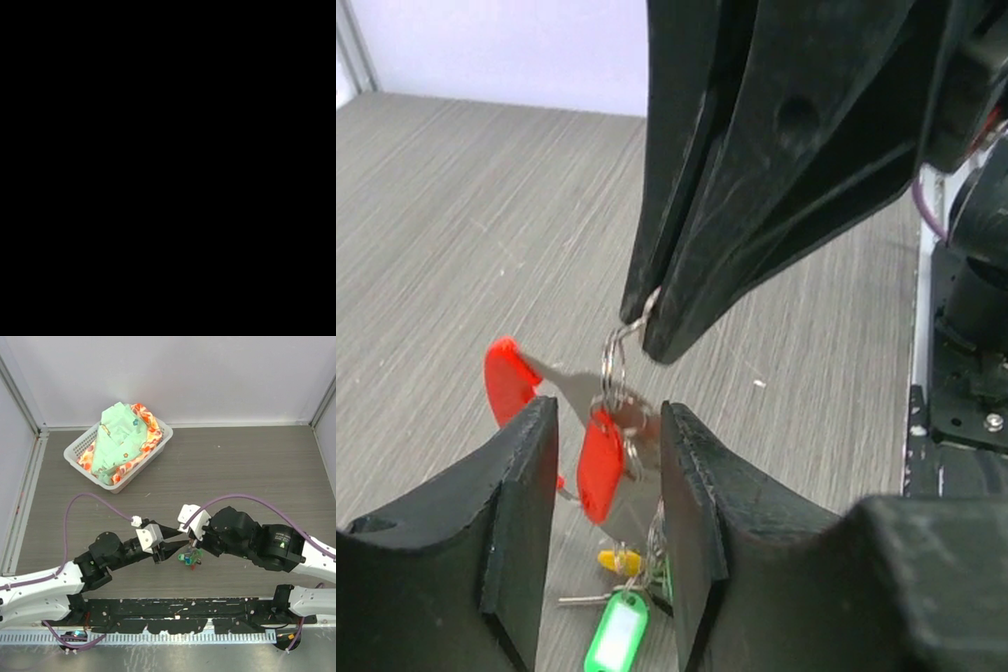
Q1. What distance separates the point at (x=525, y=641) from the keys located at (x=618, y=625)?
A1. 8.4 inches.

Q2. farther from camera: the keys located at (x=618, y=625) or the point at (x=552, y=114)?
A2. The point at (x=552, y=114).

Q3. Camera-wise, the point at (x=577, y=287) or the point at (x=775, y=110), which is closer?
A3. The point at (x=775, y=110).

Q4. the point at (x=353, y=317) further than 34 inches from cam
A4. No.

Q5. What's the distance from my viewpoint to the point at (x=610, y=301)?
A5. 19.1 inches.

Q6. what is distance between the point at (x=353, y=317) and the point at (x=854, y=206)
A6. 17.6 inches.

